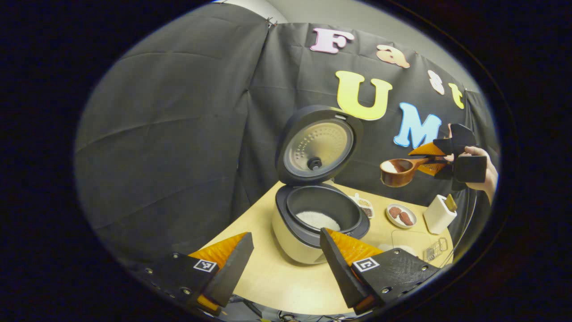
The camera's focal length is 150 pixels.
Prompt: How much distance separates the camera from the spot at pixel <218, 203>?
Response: ~791 mm

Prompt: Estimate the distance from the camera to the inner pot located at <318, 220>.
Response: ~427 mm

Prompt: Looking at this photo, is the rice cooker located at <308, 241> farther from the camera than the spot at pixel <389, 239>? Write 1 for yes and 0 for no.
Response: 0

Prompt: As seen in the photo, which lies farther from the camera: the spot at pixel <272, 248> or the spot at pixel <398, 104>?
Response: the spot at pixel <398, 104>

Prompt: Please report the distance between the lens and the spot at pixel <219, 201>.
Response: ~802 mm

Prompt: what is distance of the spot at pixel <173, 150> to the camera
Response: ~479 mm

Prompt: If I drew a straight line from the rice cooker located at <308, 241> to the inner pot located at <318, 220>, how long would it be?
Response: ~191 mm

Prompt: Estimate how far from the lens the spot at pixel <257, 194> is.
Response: ~1009 mm

